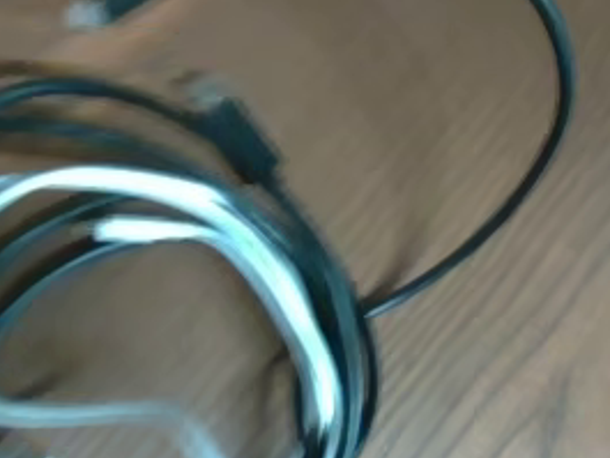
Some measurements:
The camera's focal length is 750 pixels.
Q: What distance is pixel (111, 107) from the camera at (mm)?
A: 246
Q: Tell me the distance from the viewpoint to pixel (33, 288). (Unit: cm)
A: 22.3
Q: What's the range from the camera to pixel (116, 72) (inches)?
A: 9.8
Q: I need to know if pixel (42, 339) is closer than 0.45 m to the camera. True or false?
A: True.
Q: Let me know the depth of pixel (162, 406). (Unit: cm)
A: 22.5
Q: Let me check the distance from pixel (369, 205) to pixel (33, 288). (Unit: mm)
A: 115
